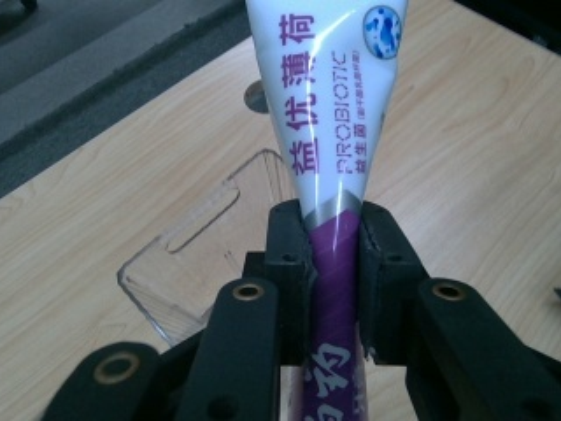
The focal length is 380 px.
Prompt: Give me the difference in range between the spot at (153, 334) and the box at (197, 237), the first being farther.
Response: 2.7 in.

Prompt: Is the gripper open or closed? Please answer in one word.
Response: Closed

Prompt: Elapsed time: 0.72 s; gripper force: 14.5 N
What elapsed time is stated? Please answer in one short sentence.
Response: The stated elapsed time is 0.72 s.

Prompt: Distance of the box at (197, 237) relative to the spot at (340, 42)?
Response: 6.4 in.

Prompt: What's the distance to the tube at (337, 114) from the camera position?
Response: 3.6 in.

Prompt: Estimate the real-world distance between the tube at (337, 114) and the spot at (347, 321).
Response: 1.9 in.

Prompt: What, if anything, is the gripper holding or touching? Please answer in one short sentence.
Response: The gripper is holding a white and purple tube.

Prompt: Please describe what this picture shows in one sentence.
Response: A black robotic gripper holds a white and purple tube with Chinese lettering above a light wooden surface on which a clear plastic container rests.

